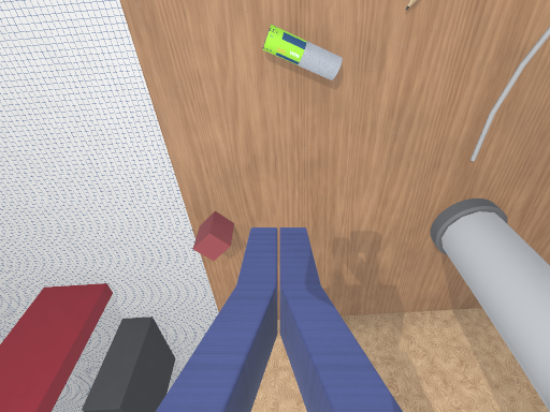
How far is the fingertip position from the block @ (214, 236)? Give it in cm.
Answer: 26.5 centimetres.
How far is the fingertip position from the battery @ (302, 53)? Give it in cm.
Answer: 22.0 centimetres.
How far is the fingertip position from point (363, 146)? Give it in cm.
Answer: 26.9 centimetres.
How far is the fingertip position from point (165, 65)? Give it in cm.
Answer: 25.9 centimetres.
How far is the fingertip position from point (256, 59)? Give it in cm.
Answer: 23.9 centimetres.
